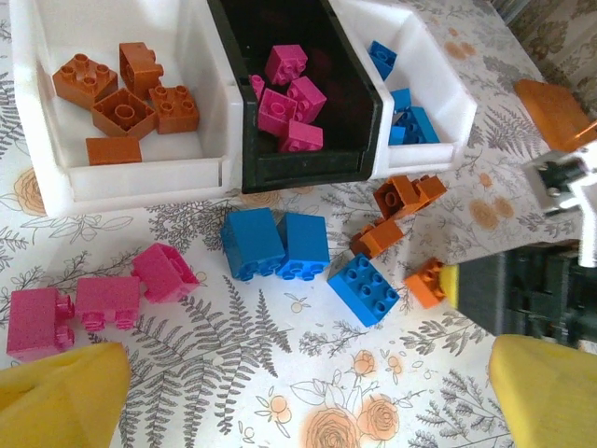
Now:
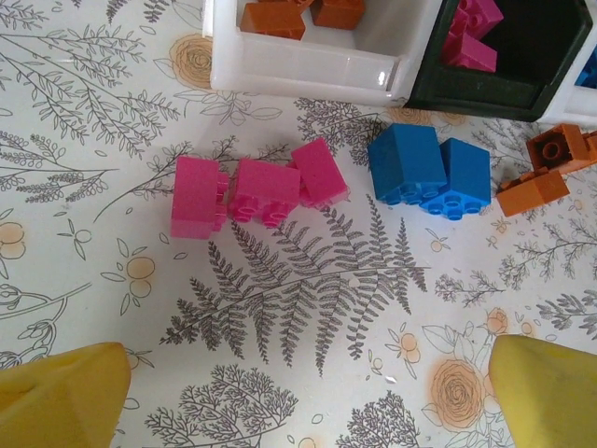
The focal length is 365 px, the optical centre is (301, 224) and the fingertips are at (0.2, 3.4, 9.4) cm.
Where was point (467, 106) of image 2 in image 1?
[302, 181]
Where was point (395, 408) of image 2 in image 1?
out of view
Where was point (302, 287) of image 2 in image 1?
[165, 378]
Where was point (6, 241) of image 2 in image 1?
out of view
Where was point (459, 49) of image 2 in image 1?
[288, 134]
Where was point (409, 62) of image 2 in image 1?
[231, 161]
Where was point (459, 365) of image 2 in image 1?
[331, 413]
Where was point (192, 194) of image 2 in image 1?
[27, 325]
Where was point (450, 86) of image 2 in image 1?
[277, 170]
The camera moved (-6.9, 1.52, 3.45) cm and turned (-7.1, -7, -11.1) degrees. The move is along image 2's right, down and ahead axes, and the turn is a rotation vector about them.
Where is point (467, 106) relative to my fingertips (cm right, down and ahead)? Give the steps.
Same point in image 1: (302, 181)
Lens distortion: small
Without the rotation = (302, 181) rotated by (7.1, 7, 11.1) degrees = (360, 139)
Parallax in x = 360 − 467 = -107 px
Pixels from centre = 360 − 301 = 59 px
Depth = (focal length × move right − pixels from centre × move ahead) ÷ parallax = (365 × (-6.9) − 59 × 3.45) ÷ (-107) = (-2518.5 − 203.55) ÷ (-107) = -2722.05 ÷ (-107) = 25.4 cm
Right of the camera ≈ 11.7 cm
Down from the camera ≈ -8.3 cm
From the fingertips = (right, down, depth) − fingertips = (11.7, -8.3, 25.4) − (0.2, 3.4, 9.4) = (11.5, -11.7, 16.0) cm
Would closing now pinch that exact spot? no
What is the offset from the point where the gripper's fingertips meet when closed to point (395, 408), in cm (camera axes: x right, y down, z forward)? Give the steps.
Same point in image 1: out of view, so can't triangulate
Estimated depth ≈ 20.2 cm
Right of the camera ≈ 5.3 cm
Down from the camera ≈ 10.3 cm
From the fingertips = (right, down, depth) − fingertips = (5.3, 10.3, 20.2) − (0.2, 3.4, 9.4) = (5.1, 6.9, 10.8) cm
Would closing now pinch that exact spot? no
